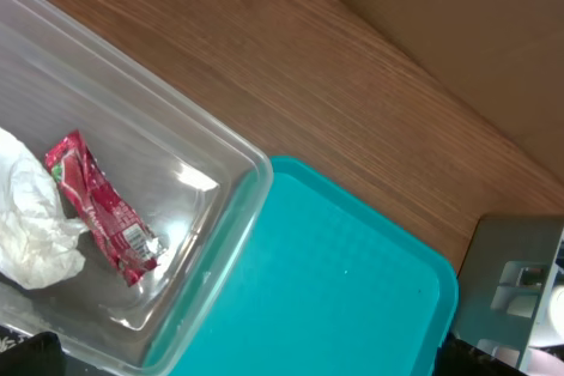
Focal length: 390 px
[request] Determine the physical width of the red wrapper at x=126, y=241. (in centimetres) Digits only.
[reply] 3.4
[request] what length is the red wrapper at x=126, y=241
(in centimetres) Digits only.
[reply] 13.0
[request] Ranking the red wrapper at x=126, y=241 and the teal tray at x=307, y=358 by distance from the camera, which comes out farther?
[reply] teal tray
